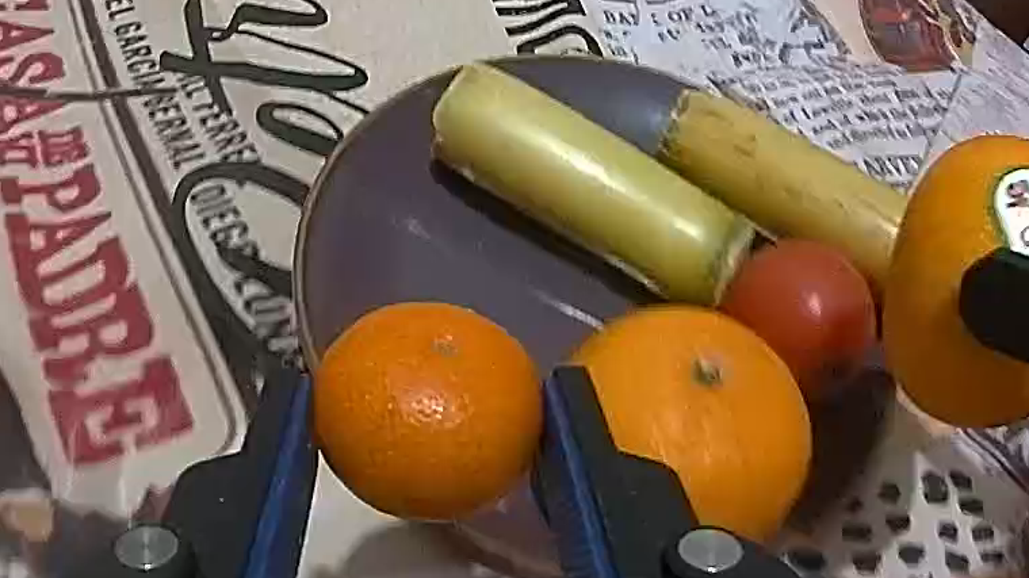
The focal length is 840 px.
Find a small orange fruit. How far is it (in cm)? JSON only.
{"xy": [427, 404], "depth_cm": 10.7}
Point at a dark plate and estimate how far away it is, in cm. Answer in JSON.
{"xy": [397, 226], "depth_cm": 26.2}
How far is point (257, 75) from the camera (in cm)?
34.1
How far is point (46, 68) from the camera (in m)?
0.328
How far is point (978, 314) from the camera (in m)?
0.124
